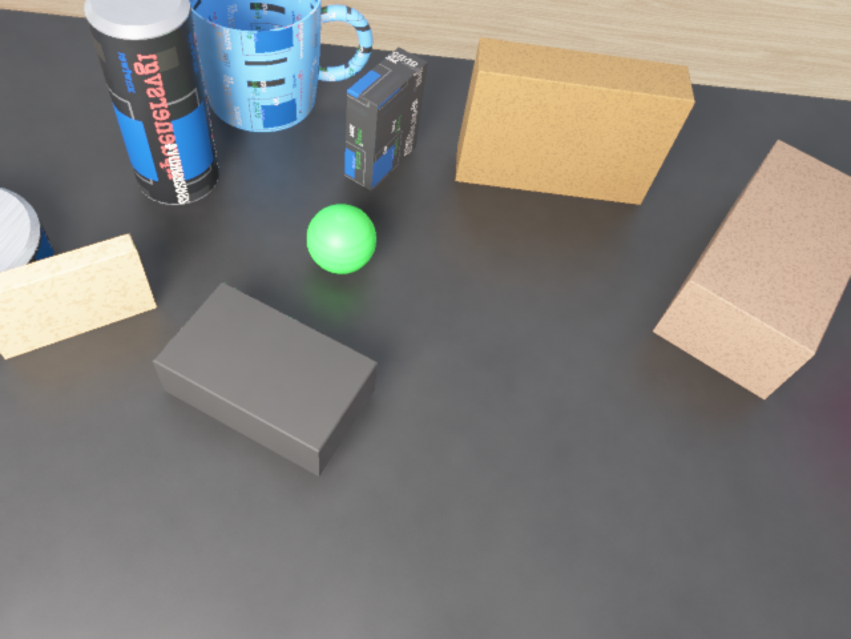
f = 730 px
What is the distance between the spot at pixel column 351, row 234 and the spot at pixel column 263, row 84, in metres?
0.13 m
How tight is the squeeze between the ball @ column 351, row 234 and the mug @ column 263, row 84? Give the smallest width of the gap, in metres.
0.10 m
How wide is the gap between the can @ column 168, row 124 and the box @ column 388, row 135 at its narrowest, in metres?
0.08 m
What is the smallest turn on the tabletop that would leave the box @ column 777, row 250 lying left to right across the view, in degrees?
55°
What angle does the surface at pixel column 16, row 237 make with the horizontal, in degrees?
0°
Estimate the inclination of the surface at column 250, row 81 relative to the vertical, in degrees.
3°
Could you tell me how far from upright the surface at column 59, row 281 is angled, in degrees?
1°
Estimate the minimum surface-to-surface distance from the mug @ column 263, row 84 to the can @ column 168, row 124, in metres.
0.03 m
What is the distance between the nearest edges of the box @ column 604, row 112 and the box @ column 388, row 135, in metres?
0.03 m
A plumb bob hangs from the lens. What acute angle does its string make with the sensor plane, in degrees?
57°
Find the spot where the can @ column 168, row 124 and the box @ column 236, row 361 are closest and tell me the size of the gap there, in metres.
0.09 m
